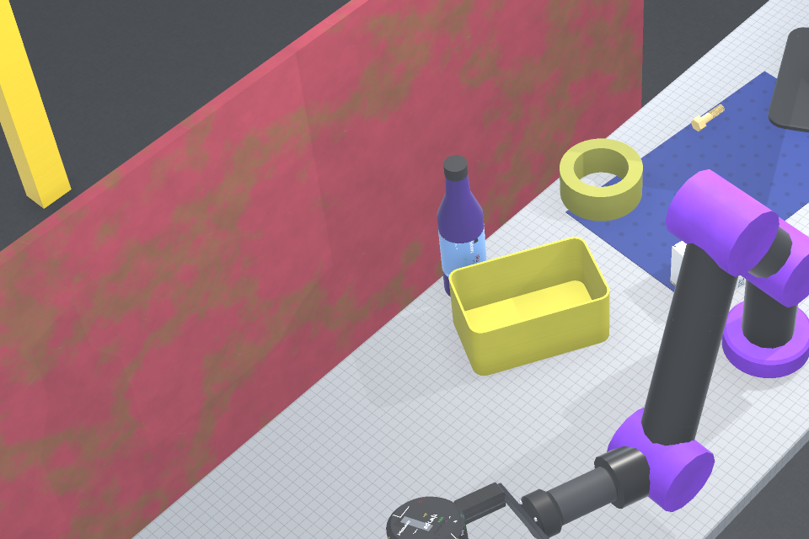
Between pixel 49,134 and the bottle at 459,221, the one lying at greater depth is pixel 49,134.
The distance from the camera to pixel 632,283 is 228 cm.
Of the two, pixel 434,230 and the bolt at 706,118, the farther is pixel 434,230.
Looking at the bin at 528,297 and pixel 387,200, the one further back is pixel 387,200.
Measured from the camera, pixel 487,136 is 290 cm away.
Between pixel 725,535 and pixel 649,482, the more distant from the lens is pixel 725,535.
